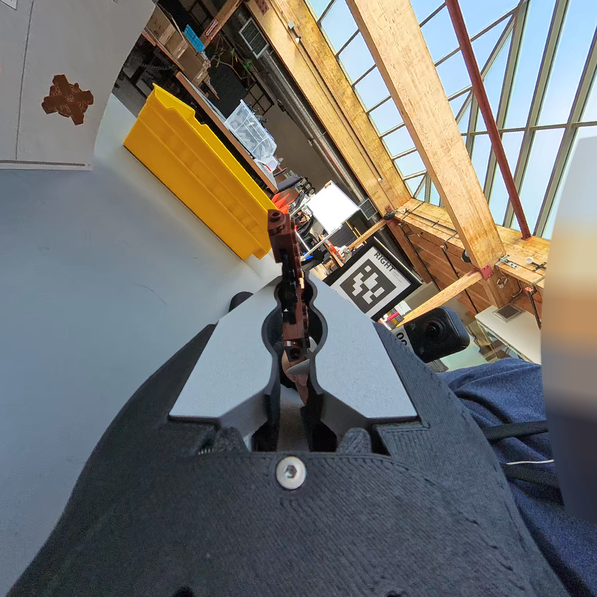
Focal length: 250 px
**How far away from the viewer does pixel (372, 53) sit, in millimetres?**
3461

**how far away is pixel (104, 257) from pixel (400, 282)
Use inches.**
33.4

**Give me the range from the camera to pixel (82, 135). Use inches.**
10.1

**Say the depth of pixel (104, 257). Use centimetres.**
22.4

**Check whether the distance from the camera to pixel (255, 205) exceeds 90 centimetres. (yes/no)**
No

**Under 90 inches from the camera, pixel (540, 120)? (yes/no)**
No

